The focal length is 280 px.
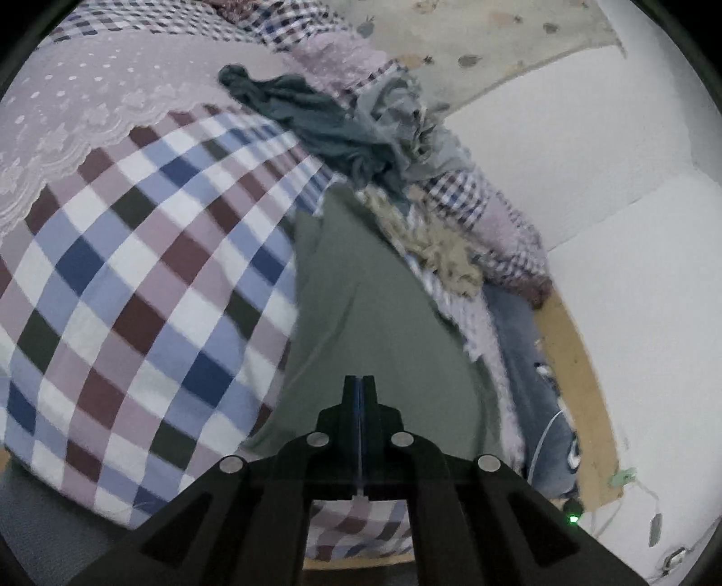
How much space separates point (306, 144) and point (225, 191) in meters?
0.239

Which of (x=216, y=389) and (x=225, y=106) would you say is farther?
(x=225, y=106)

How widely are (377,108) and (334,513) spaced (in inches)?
33.45

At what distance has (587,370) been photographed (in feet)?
2.987

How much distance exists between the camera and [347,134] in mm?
383

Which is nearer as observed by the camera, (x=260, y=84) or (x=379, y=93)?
(x=260, y=84)

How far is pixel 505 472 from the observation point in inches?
2.37

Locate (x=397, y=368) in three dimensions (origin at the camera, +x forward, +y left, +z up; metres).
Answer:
(0.262, -0.040, -0.054)

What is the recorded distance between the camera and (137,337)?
0.110 meters

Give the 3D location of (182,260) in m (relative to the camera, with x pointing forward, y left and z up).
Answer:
(0.134, 0.099, 0.029)

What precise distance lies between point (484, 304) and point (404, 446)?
1152 millimetres

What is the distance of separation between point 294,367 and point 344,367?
4.6 cm

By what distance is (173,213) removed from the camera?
0.443 feet

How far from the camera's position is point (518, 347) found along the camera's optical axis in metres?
0.953

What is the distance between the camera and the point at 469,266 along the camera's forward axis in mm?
767

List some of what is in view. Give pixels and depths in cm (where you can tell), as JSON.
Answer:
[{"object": "small green light", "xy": [573, 519]}, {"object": "white wall", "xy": [631, 271]}, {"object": "green garment", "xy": [374, 315], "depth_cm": 26.6}, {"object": "checked bedcover", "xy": [136, 271], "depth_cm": 11.2}, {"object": "lilac lace-edged cloth", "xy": [90, 113]}]

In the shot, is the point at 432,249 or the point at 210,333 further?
the point at 432,249

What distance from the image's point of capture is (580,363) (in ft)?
3.120
